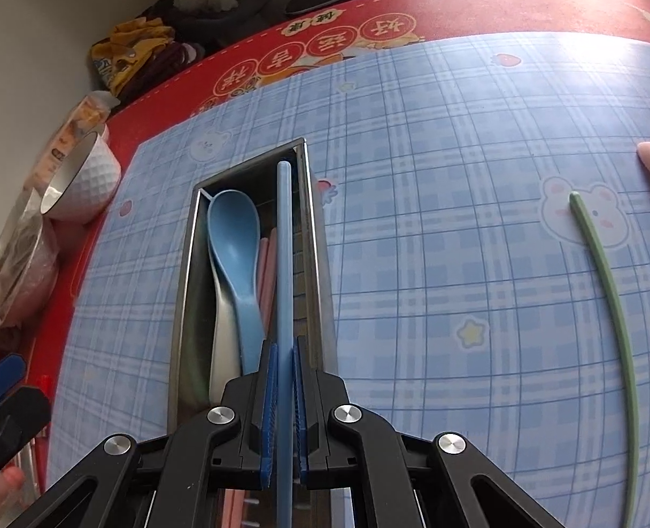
Let me know the depth of the point at [403, 367]. Give it in inches.
It's about 6.5 in away.

What's the depth to the glossy blue checked mat at [449, 185], in inches?
That's 7.9 in.

Give a pixel on a blue spoon, and its distance along the optical axis in inches.
[235, 239], 8.6 in

Guess how far the point at [520, 448] is from the lens. Give it in inches.
Approximately 4.8 in.

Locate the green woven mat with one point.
I can't answer that: there isn't a green woven mat in the photo.

